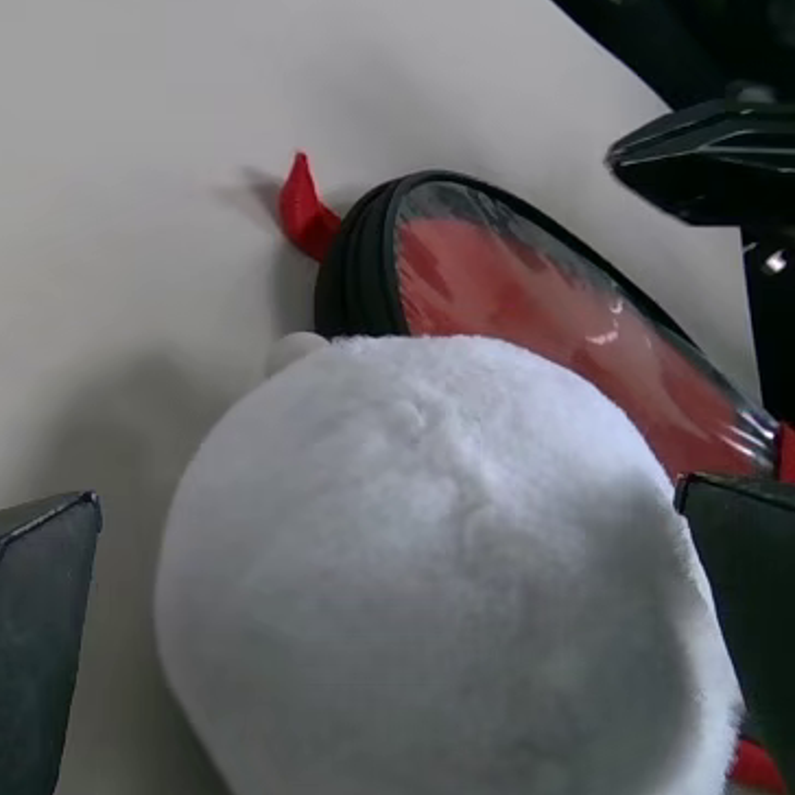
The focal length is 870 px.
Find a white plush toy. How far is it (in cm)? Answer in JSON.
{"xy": [448, 603], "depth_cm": 9.2}
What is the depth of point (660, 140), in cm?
21.7
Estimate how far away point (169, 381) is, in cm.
17.0
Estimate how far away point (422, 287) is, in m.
0.219
